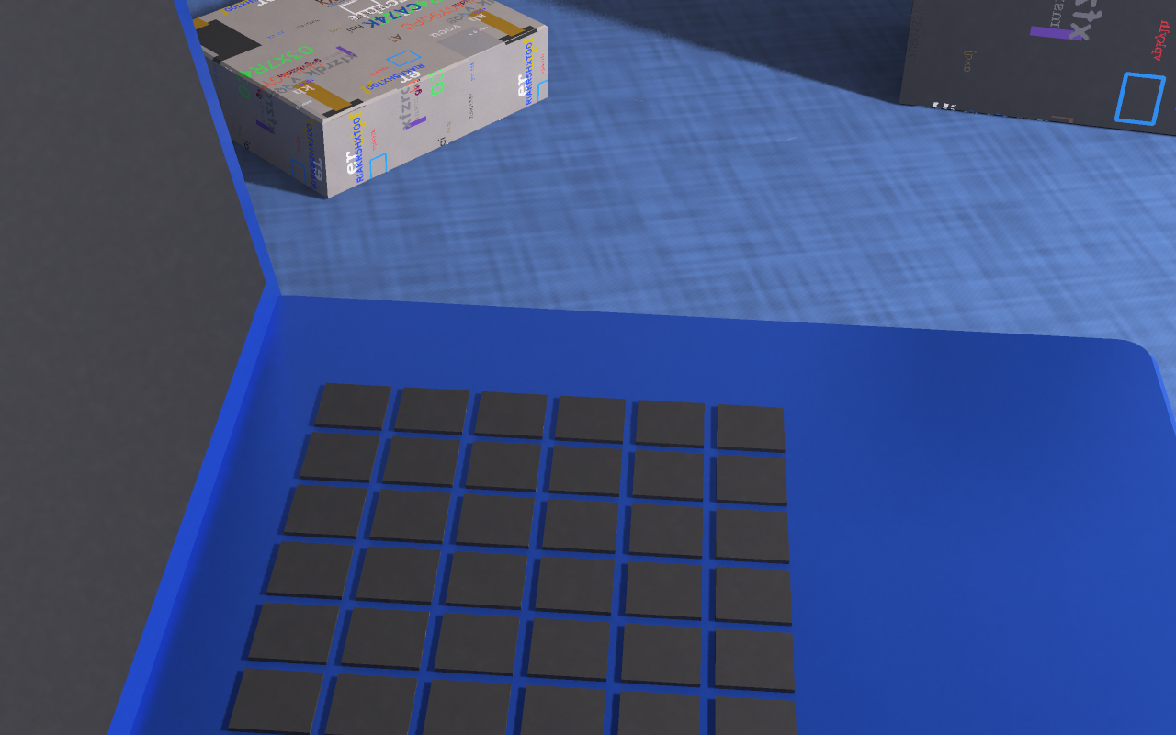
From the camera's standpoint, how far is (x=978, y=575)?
402mm

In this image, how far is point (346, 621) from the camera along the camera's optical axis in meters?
0.386

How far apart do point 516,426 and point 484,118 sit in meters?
0.164

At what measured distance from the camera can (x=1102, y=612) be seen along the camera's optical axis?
15.50 inches

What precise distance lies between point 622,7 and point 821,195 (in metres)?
0.134

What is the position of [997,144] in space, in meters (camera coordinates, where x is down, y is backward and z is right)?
(-0.069, -0.575, 0.127)

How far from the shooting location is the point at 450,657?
1.239 feet

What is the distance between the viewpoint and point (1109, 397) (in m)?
0.454

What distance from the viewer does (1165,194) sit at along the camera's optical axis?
0.554 metres

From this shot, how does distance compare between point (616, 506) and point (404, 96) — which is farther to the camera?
point (404, 96)

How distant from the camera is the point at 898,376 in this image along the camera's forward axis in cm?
45.9

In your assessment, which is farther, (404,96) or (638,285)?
(404,96)

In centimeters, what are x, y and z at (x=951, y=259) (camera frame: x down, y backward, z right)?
(-3.1, -52.3, 10.3)

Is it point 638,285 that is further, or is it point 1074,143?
point 1074,143

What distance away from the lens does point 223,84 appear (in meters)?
0.555

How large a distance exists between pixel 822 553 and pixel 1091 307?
0.143 meters

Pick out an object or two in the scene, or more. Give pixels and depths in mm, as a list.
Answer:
- box (367,79): 545 mm

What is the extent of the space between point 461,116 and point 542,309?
0.110 m
